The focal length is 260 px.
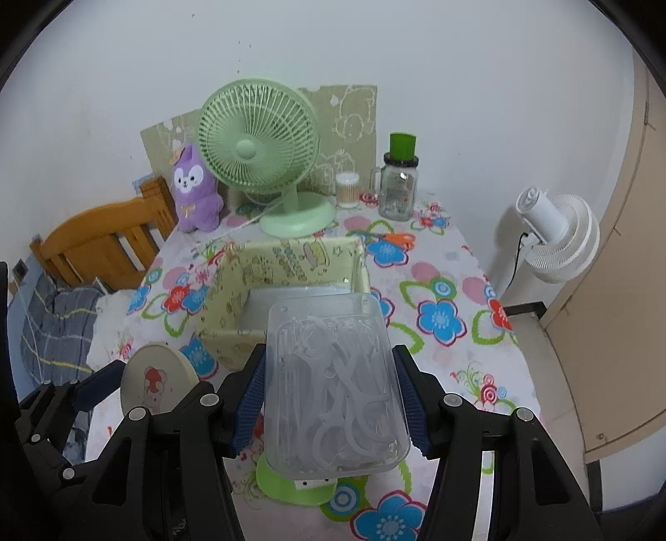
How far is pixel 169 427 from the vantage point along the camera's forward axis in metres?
0.062

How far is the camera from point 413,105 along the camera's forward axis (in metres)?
0.461

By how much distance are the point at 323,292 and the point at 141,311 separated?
36.3 centimetres

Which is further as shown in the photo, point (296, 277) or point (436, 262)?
point (436, 262)

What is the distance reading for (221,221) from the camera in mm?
587

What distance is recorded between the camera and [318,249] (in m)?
0.355

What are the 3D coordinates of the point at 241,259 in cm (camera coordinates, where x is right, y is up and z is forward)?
(-13.3, 3.8, 36.5)

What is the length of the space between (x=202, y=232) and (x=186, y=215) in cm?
5.9

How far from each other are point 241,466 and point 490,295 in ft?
1.488

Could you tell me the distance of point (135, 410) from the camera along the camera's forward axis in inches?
2.37

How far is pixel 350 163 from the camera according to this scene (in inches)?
22.69

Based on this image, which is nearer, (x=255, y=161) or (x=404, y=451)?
(x=404, y=451)

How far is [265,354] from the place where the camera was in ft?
0.362

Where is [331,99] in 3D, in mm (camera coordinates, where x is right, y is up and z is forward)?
(1, 407, 455)

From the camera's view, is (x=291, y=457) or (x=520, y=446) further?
(x=291, y=457)

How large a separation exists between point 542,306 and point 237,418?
159.5 centimetres

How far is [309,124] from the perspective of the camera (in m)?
0.325
